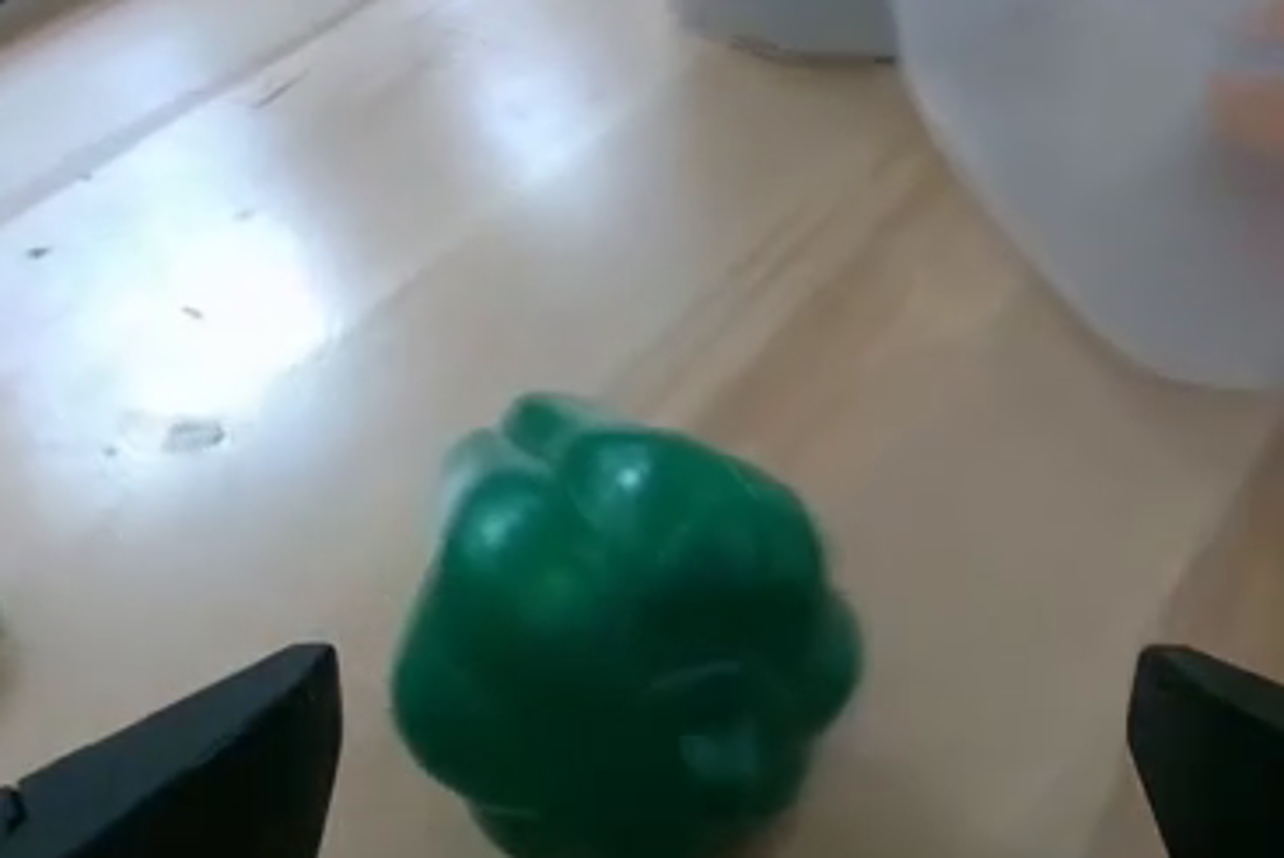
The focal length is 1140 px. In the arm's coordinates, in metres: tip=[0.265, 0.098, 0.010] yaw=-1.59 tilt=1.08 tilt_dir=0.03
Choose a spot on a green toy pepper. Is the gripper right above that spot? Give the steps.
Green toy pepper: pixel (624, 656)
Where the gripper would land: (762, 705)
Error right in the image ≈ -0.012 m
Error up in the image ≈ 0.000 m
Image right, in the arm's axes = (cos(yaw), sin(yaw)) = (cos(-1.59), sin(-1.59)) = (-0.019, -1.000)
Image up, in the arm's axes = (-sin(yaw), cos(yaw)) = (1.000, -0.019)
Move = error right · image right + error up · image up = -0.012 · (-0.019, -1.000) + 0.000 · (1.000, -0.019) = (0.000, 0.012) m
Target = tip + move = (0.265, 0.098) + (0.000, 0.012) = (0.265, 0.110) m
Length of the move = √(0.000² + 0.012²) = 0.012 m
Lined up (within 0.02 m)? 0.012 < 0.02, so yes
